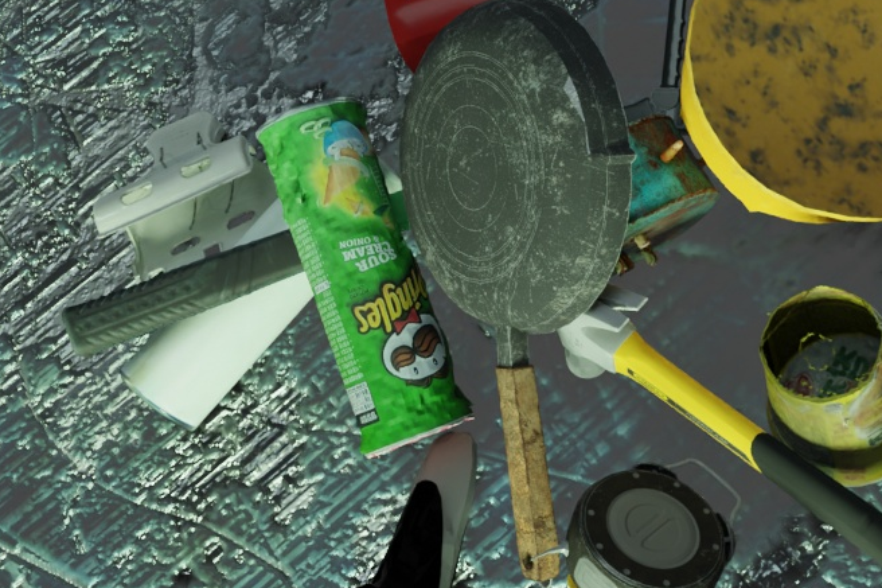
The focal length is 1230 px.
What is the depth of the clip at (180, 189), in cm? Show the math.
Edges: (93, 223), (261, 163)
True size parallel to the image plane ≈ 13.4 cm
Apparent size = √((261 - 93)² + (223 - 163)²) = 178 px
Depth = focal length × true size / apparent size = 1230 × 13.4 / 178 = 92.6 cm
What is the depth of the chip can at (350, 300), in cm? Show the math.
Edges: (305, 105), (418, 441)
True size parallel to the image plane ≈ 22.5 cm
Apparent size = √((418 - 305)² + (441 - 105)²) = 354 px
Depth = focal length × true size / apparent size = 1230 × 22.5 / 354 = 78.2 cm
